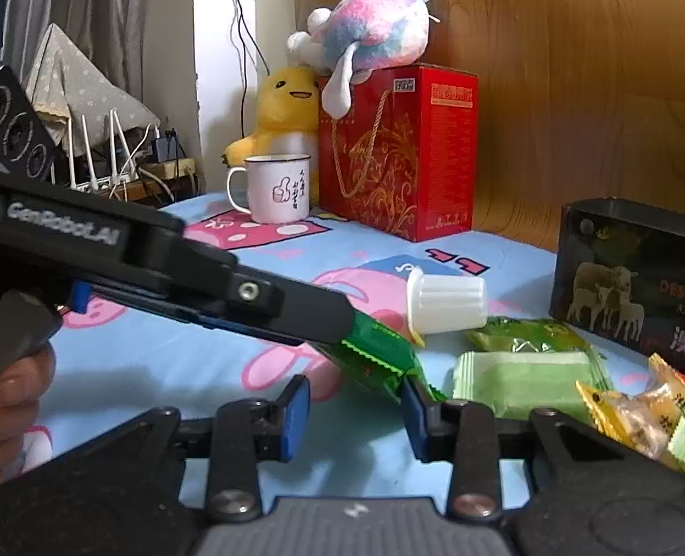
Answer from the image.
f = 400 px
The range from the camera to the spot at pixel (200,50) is 0.702 m.
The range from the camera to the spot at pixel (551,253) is 0.399 m.
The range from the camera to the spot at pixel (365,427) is 0.185 m.
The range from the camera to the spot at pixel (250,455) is 0.070 m.
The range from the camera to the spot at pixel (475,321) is 0.230 m.
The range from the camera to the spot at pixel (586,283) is 0.243 m.
